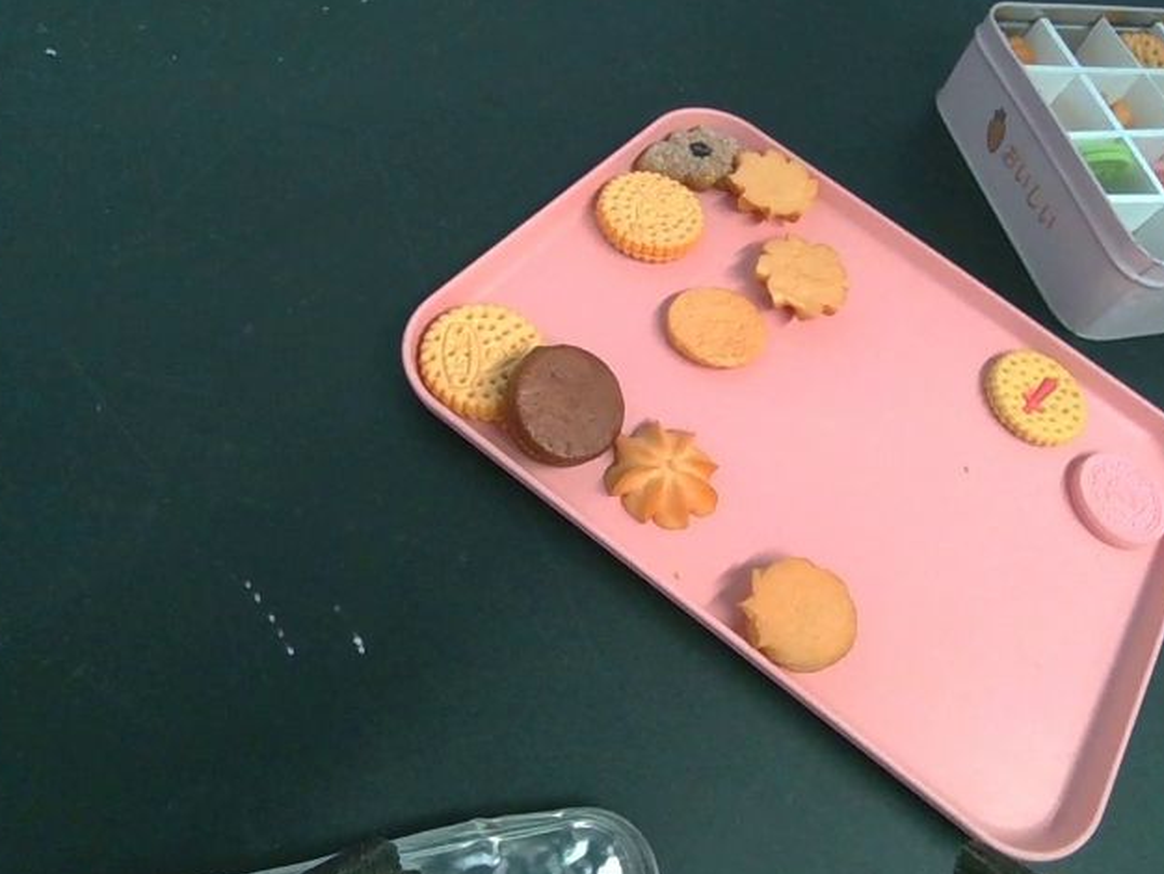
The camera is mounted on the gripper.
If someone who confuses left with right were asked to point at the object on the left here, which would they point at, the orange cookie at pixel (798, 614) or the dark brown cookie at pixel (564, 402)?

the orange cookie

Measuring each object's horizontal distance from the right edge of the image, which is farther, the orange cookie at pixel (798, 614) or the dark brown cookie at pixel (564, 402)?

the dark brown cookie

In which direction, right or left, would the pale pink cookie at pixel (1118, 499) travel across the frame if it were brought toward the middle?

left

